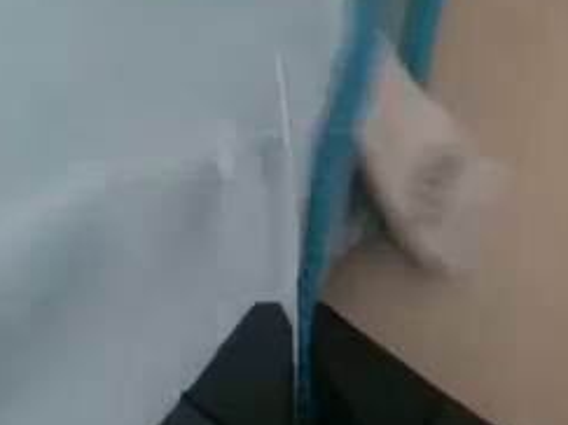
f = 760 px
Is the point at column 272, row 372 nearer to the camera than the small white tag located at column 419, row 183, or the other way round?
The point at column 272, row 372.
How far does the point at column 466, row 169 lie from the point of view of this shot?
15.0 cm.
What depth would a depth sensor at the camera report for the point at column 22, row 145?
16.2 cm.
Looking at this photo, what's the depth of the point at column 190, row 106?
16.0 cm.
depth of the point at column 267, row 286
14.7 cm.
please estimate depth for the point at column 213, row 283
14.9 cm.
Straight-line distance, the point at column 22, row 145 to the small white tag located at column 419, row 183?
8.5 cm.
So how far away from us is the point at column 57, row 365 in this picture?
14.9 cm.
